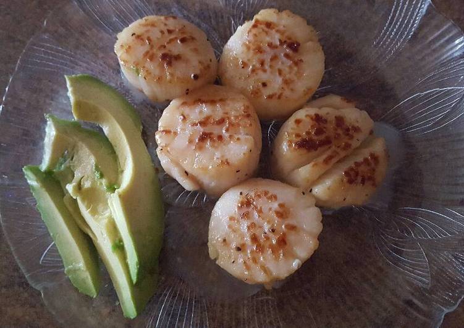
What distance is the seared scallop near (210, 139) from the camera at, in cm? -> 25.3 centimetres
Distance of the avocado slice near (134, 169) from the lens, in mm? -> 254 millimetres
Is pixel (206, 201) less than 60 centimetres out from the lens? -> yes
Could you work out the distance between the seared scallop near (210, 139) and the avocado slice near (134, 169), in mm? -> 30 millimetres
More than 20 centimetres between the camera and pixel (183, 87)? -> yes
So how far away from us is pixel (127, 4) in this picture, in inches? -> 11.4 inches
